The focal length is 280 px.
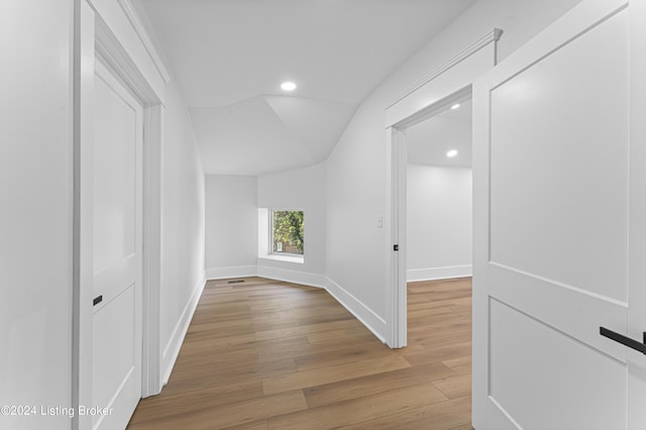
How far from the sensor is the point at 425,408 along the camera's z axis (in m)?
1.68

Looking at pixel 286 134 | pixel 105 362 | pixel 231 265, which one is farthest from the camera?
pixel 231 265

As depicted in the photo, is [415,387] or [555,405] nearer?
[555,405]

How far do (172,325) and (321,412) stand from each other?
4.42ft

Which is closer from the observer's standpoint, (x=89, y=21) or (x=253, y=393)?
(x=89, y=21)

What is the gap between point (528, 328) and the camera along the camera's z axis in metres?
1.19

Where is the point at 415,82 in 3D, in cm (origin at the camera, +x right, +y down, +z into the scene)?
(69, -99, 207)

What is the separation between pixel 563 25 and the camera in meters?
1.02

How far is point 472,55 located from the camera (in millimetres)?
1555

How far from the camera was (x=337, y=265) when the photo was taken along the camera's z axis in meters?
3.74

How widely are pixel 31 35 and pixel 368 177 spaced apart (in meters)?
2.46

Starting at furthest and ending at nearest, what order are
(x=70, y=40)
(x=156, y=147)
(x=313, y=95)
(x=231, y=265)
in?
(x=231, y=265) → (x=313, y=95) → (x=156, y=147) → (x=70, y=40)

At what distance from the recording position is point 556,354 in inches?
41.9

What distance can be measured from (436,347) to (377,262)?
88 cm

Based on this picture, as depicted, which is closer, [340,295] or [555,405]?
[555,405]

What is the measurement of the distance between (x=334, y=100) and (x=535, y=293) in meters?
2.46

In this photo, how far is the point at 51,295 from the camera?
2.64 ft

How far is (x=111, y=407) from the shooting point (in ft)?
4.41

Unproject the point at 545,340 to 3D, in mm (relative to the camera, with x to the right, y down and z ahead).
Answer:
(887, 501, 1111)

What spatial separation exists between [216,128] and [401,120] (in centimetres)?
228

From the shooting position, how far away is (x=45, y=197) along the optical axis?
78 cm

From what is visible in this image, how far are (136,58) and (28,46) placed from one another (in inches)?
31.5

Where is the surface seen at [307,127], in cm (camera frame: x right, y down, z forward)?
(-19, -106, 340)
